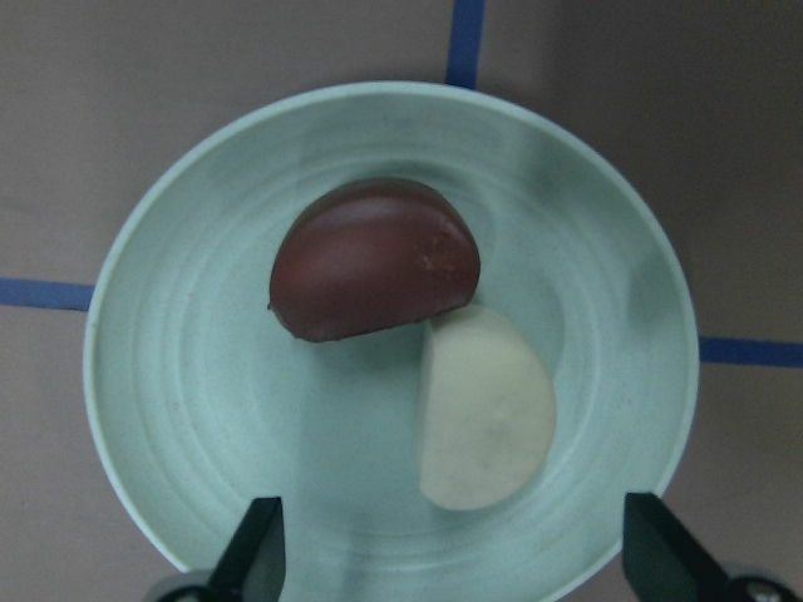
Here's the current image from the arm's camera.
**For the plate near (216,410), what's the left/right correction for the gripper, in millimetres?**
left 81

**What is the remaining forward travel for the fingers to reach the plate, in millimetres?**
53

